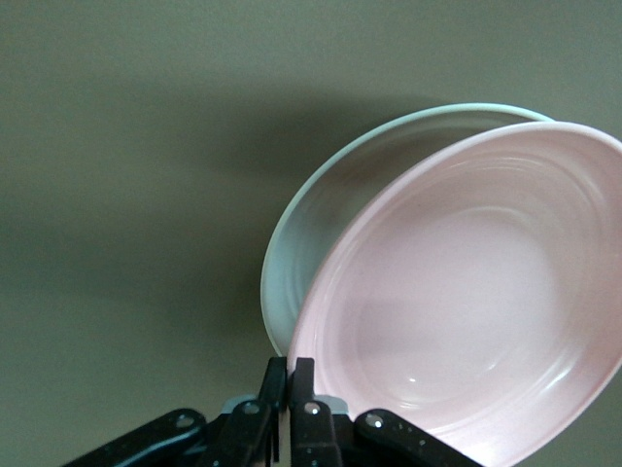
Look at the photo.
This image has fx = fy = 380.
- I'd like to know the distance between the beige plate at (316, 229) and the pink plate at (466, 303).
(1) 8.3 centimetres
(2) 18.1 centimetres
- (1) 8.3 centimetres
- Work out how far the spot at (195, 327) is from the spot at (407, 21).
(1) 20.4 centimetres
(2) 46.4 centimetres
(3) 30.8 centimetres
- (1) 20.4 centimetres
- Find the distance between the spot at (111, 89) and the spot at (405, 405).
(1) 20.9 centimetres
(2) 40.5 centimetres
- (1) 20.9 centimetres
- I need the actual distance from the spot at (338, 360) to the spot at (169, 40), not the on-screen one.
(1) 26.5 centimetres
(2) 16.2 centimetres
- (2) 16.2 centimetres
